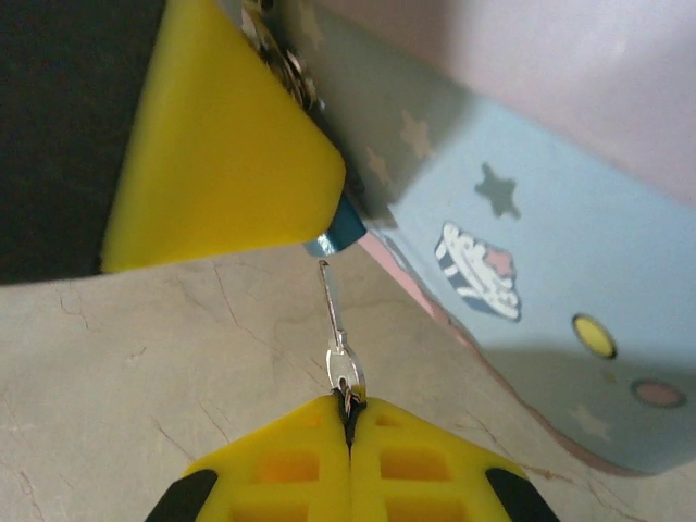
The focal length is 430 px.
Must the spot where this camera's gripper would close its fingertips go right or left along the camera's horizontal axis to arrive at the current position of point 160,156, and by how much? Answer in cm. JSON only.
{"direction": "left", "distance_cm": 2.1}

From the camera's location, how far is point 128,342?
0.613 ft

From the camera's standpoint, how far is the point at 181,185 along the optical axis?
48mm

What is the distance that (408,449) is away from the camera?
2.79 inches

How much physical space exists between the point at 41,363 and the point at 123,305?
5.5cm

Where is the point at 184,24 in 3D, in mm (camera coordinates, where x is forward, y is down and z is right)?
(45, -25, -17)

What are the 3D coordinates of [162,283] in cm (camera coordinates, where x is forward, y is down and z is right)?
(19.1, 0.9, -8.1)

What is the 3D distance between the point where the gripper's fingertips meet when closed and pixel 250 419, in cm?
6.8

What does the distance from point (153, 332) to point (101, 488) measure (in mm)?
62

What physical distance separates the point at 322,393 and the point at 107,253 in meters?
0.11

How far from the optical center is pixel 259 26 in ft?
0.23

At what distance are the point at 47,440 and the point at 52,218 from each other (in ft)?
0.63

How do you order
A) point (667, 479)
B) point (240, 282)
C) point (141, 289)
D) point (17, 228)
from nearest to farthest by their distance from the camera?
point (17, 228) → point (667, 479) → point (240, 282) → point (141, 289)

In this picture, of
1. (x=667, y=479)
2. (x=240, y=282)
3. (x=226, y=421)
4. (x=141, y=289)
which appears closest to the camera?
(x=667, y=479)

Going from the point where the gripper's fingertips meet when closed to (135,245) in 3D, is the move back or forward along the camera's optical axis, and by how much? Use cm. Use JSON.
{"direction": "back", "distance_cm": 4.6}

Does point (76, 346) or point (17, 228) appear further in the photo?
point (76, 346)

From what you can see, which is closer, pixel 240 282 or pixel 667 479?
pixel 667 479

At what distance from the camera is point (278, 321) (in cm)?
15.8

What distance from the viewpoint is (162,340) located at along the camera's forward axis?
0.18 m

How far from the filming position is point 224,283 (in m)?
0.18

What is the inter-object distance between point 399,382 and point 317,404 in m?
0.05

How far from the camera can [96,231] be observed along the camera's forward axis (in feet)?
0.15

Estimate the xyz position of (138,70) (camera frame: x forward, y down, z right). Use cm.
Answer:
(4.4, -2.0, -2.1)

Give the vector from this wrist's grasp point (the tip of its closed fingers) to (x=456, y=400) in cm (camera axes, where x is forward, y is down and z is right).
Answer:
(3.0, 0.5, 3.1)

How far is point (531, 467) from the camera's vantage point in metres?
0.11

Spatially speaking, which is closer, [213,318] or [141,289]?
[213,318]
